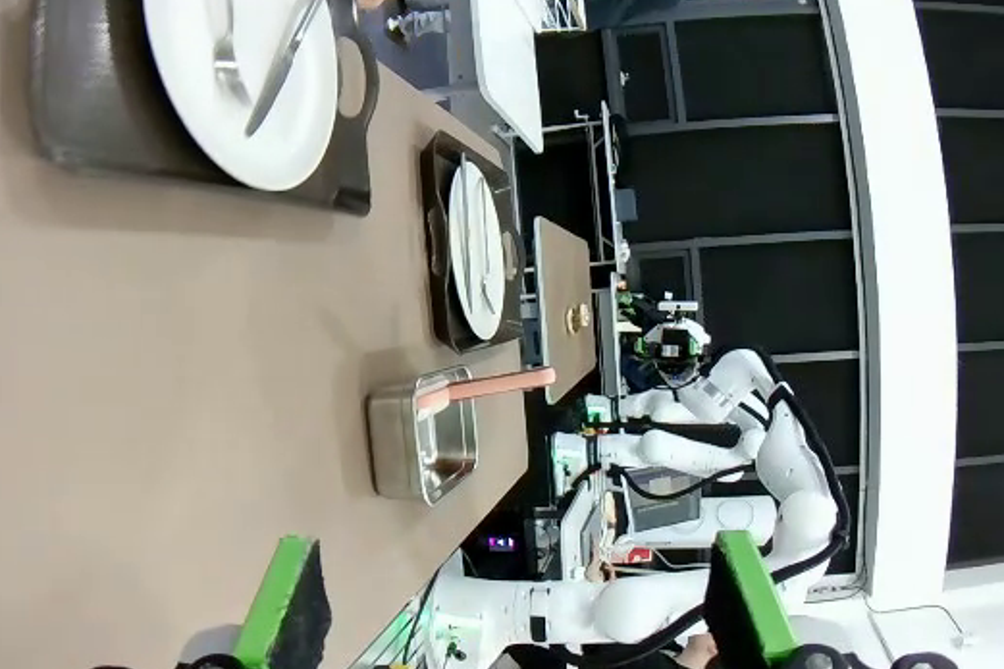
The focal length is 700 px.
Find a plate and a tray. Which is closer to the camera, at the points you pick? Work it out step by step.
Plate: at (475, 230), depth ≈ 98.3 cm
Tray: at (440, 157), depth ≈ 85.8 cm
Comparison: 85.8 < 98.3
Answer: tray
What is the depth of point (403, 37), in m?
2.873
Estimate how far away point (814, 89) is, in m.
3.969
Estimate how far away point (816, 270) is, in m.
4.161
